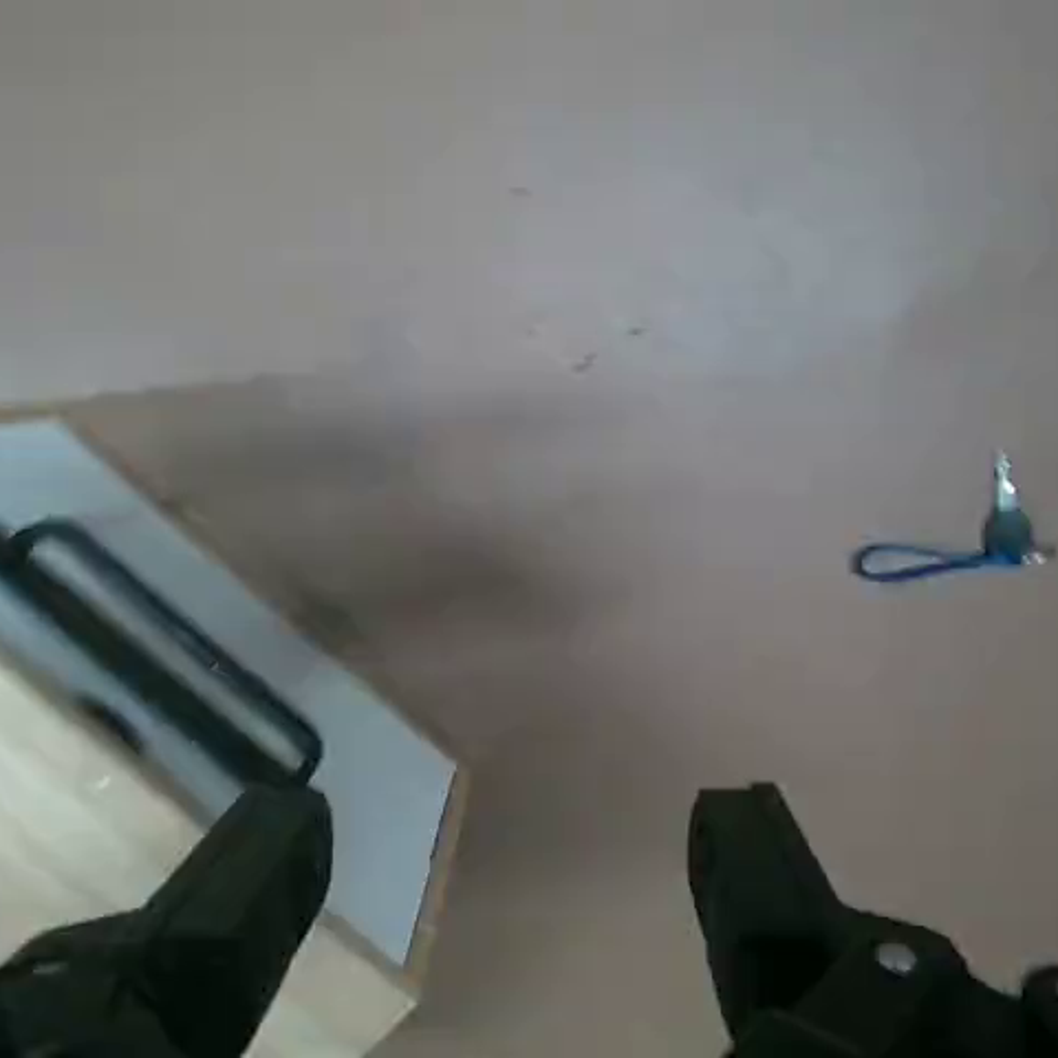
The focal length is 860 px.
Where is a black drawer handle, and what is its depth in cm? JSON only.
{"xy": [5, 556], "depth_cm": 36.6}
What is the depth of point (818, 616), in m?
0.535
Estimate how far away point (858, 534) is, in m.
0.523
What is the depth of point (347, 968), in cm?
35.3
